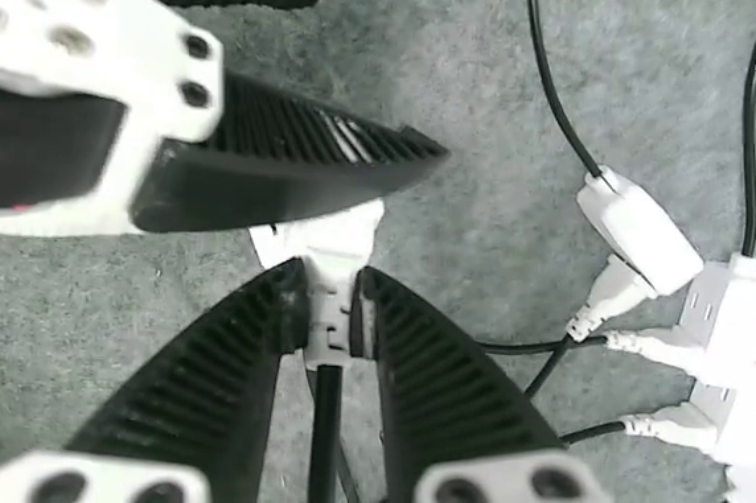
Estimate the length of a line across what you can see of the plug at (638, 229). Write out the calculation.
True size: about 5.7 cm
Edge pixels: (585, 176), (689, 280)
Size in the image = sqrt((689 - 585)^2 + (280 - 176)^2) = 147 px
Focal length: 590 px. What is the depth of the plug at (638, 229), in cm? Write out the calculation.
Depth = focal length * true size / size in the image = 590 * 5.7 / 147 = 22.9 cm
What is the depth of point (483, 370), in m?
0.096
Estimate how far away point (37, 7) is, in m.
0.080
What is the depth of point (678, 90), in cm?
24.7
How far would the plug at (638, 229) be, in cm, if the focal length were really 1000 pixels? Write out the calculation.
Depth = focal length * true size / size in the image = 1000 * 5.7 / 147 = 38.8 cm
